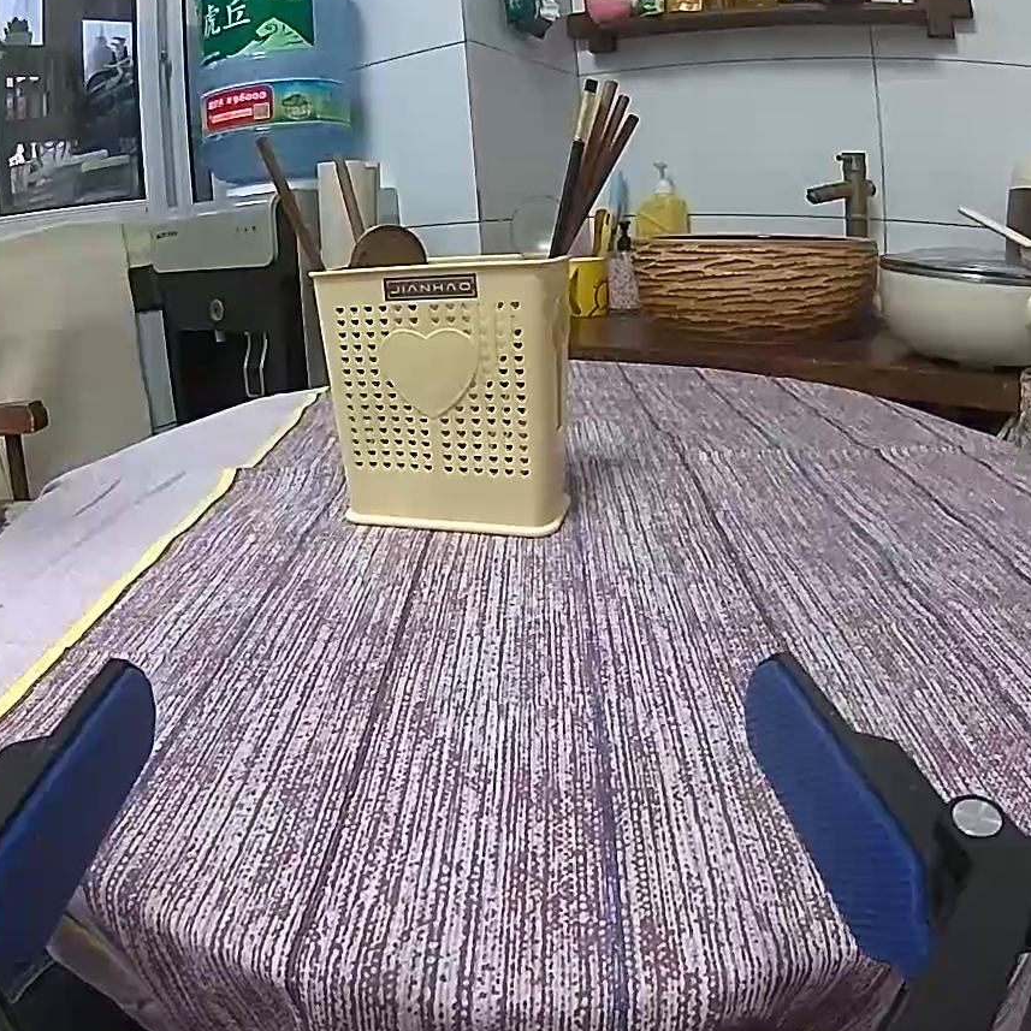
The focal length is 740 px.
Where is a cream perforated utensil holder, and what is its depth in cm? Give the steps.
Position in the image: (444, 356)
Edges: (332, 396), (564, 396)
Size in the image = 564 - 332 = 232 px
True size ≈ 13.3 cm
Distance from the camera = focal length × true size / size in the image = 740 × 13.3 / 232 = 42.4 cm
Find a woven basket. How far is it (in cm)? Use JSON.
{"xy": [698, 280], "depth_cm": 91.8}
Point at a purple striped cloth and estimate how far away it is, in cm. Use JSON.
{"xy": [450, 877], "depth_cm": 18.7}
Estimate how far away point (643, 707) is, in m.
0.26
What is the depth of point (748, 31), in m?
1.11
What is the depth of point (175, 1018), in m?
0.17
